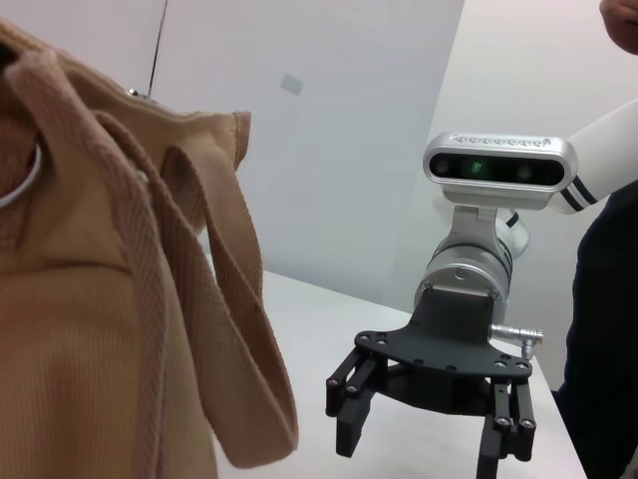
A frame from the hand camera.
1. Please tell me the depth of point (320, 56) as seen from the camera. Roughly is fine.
32 in
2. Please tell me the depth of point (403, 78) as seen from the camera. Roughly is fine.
32 in
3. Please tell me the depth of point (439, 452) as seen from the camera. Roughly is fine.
19 in
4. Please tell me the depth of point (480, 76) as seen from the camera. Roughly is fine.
49 in
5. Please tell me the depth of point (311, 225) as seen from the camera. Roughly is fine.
34 in
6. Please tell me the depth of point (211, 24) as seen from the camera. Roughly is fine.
31 in
